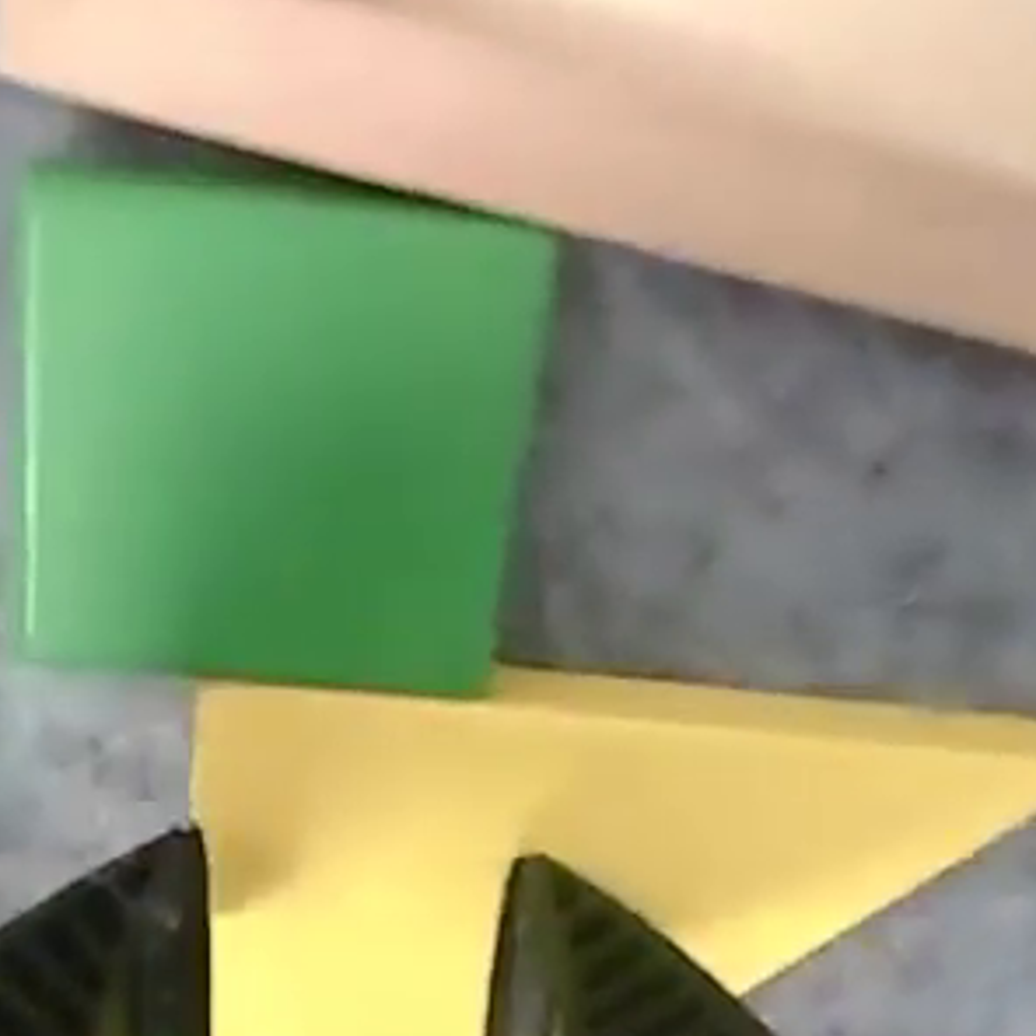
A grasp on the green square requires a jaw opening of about 34 mm.
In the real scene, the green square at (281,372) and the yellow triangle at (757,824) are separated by 52 mm, point to point.
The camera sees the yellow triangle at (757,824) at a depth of 123 mm.
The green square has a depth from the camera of 105 mm.
